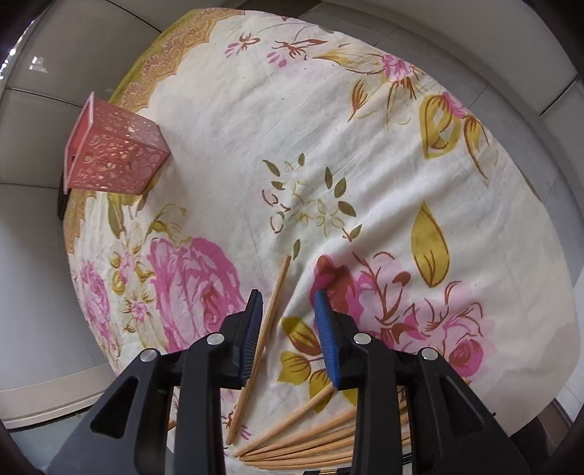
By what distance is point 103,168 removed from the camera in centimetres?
14.7

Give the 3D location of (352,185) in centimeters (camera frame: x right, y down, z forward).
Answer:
(3.5, -3.1, 11.7)

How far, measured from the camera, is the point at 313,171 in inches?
5.00

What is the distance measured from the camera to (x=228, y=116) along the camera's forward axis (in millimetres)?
156

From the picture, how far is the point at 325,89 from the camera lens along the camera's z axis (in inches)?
4.81

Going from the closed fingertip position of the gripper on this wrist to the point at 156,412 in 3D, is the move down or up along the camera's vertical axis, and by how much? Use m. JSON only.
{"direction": "down", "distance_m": 0.018}

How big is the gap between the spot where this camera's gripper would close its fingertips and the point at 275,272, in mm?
22

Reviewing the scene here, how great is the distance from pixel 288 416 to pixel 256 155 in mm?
192

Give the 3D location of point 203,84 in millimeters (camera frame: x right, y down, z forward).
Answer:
(-83, -155, 170)

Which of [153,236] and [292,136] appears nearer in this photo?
[292,136]

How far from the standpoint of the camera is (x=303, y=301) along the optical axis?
129mm

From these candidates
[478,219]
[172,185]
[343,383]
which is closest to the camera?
[343,383]

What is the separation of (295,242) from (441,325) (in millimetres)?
98

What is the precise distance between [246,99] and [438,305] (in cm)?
19.0

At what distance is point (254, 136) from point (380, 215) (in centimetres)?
10.0

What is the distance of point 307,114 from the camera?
128 mm

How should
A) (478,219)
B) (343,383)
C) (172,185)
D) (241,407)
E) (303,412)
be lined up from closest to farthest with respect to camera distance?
1. (343,383)
2. (478,219)
3. (303,412)
4. (241,407)
5. (172,185)

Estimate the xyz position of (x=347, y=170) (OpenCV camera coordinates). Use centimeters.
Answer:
(3.3, -4.0, 11.8)

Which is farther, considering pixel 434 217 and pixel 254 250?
pixel 254 250

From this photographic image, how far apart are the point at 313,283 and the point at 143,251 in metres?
0.18

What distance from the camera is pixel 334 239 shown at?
122 mm

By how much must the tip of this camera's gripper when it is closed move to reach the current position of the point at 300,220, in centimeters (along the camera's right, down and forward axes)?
(0.6, -4.9, 0.1)

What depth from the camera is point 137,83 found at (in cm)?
23.7

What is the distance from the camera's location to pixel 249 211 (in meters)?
0.15

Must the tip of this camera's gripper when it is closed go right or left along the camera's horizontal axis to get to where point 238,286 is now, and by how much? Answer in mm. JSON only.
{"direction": "left", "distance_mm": 35}

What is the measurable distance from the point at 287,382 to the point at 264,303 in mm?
60

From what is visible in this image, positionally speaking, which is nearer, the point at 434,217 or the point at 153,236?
the point at 434,217
